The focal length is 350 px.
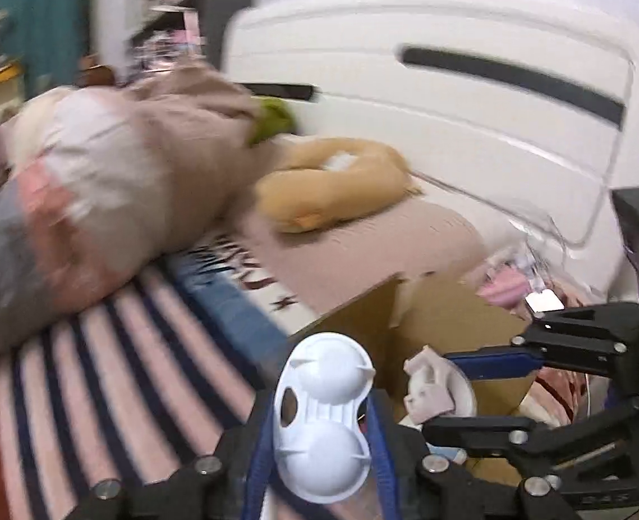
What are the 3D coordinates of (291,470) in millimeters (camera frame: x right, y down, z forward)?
(-9, 65, 93)

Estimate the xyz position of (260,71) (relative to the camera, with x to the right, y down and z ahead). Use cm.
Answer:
(-21.6, -70.6, 112.8)

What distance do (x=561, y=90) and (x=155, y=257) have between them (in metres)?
0.872

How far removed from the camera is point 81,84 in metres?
1.875

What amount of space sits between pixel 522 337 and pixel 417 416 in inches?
3.07

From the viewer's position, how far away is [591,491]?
7.5 centimetres

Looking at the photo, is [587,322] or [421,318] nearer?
[587,322]

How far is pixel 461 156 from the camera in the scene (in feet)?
2.283

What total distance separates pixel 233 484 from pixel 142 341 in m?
0.470

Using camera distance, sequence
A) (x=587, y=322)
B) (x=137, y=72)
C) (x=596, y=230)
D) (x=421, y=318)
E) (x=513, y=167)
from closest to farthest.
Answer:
(x=587, y=322)
(x=421, y=318)
(x=596, y=230)
(x=513, y=167)
(x=137, y=72)

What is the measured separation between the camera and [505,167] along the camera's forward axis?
0.627 m

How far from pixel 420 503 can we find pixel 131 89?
0.838 m

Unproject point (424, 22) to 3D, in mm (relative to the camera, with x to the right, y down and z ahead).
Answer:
(242, -580, 652)

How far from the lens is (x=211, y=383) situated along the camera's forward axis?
40.2 cm

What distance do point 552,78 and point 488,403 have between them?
0.625 metres

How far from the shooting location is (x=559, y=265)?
1.878 feet

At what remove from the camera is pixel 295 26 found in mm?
947

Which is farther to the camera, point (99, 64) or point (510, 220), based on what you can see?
point (99, 64)

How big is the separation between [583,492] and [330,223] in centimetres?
52.5

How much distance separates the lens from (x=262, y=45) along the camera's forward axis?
1.084m

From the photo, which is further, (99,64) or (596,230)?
(99,64)

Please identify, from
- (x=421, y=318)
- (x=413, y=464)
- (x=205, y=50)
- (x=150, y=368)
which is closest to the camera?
(x=413, y=464)

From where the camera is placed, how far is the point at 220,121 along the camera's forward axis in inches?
23.89
